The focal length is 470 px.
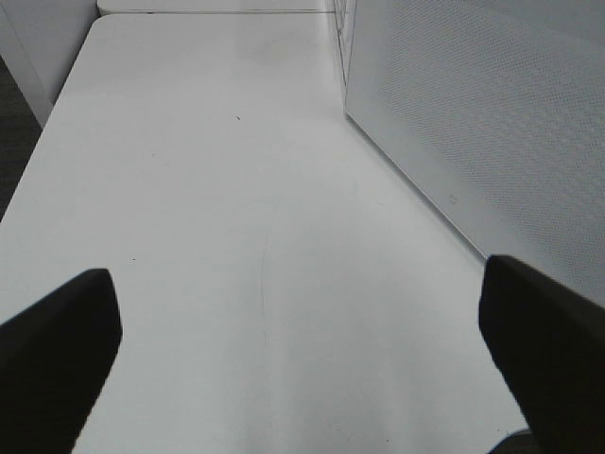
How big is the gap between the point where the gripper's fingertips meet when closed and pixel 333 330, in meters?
0.275

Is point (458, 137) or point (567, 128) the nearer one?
point (567, 128)

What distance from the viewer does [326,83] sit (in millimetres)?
595

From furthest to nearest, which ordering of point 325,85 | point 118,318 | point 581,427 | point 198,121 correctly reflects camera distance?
1. point 325,85
2. point 198,121
3. point 118,318
4. point 581,427

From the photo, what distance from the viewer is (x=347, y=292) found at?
1.336 feet

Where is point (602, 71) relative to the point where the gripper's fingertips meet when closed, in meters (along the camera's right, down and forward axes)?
(0.169, -0.107, 0.142)

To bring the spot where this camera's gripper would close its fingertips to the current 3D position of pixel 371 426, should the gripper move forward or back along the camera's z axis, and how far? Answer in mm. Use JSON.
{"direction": "forward", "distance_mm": 218}

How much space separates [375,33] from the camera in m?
0.437

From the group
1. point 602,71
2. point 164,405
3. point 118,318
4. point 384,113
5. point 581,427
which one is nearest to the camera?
point 581,427

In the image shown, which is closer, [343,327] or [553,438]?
[553,438]

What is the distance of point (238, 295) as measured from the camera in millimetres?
403

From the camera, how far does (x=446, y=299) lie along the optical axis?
40.5 centimetres

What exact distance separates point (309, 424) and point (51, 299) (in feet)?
0.924

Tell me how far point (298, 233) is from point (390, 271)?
0.308 feet

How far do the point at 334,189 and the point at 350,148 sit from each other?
0.210ft

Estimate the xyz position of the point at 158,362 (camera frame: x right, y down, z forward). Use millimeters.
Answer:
(-111, 122, 366)

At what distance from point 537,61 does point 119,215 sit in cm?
37.7

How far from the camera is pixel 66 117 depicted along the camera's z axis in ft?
1.798

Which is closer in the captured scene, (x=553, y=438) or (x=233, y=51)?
(x=553, y=438)

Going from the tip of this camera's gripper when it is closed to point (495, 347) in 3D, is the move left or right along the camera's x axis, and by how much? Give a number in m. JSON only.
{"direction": "right", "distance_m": 0.048}

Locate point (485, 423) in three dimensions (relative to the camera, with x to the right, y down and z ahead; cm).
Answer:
(13.4, 15.7, 34.2)

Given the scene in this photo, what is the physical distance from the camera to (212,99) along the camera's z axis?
22.54 inches

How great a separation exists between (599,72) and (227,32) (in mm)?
516

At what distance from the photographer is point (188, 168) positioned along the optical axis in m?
0.499

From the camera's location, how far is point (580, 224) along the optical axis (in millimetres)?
311

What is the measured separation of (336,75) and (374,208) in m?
0.224

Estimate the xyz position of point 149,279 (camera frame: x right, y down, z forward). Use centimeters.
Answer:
(-13.3, 6.5, 41.3)
